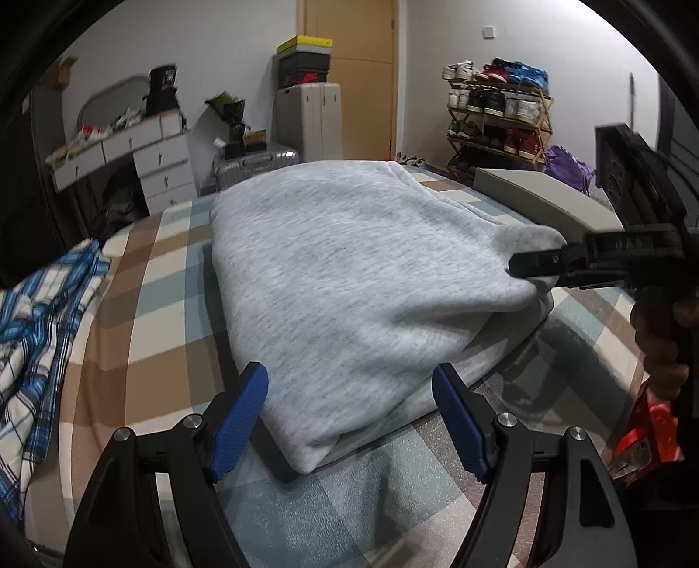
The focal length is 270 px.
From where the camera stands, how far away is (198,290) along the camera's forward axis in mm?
257

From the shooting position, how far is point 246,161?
1.190m

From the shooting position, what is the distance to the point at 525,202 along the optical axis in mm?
413

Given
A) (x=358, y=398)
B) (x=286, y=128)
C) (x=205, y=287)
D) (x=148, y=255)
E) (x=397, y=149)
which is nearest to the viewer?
(x=358, y=398)

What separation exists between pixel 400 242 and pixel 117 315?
1.019 ft

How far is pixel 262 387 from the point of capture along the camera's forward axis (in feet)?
0.346

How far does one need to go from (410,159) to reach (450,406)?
2.186 metres

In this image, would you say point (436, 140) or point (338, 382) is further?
point (436, 140)

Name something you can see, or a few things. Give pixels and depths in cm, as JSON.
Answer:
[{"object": "grey sweater", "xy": [350, 280], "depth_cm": 15.1}, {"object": "suitcase", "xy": [258, 162], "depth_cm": 121.5}, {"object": "checked bed", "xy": [144, 289], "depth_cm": 26.0}]

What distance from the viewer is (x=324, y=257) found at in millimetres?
168

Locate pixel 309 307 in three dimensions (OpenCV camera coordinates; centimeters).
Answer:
(-2.0, 0.4, 13.7)

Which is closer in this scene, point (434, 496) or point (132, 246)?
point (434, 496)

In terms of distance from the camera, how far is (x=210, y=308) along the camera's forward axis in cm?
23.6

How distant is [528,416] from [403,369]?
0.119 m

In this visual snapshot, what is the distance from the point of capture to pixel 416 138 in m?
2.002

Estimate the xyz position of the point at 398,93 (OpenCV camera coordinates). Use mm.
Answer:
(420, -1793, 1842)

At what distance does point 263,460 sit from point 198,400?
7.0 centimetres

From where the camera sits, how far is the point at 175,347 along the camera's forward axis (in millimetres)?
199
